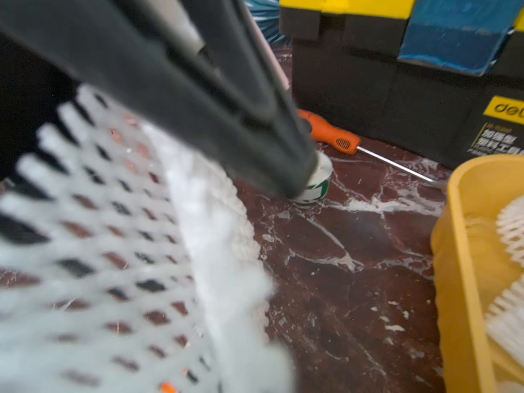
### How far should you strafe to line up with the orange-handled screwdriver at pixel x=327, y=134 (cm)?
12.4 centimetres to the right, more or less.

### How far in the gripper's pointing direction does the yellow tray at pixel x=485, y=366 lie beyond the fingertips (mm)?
11 millimetres along the approach axis.

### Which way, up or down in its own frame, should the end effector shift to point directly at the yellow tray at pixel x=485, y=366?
Shift down.

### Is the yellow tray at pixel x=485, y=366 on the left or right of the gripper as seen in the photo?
From what I can see, right.

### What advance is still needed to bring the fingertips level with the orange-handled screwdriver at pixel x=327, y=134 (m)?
0.251 metres from the fingertips.

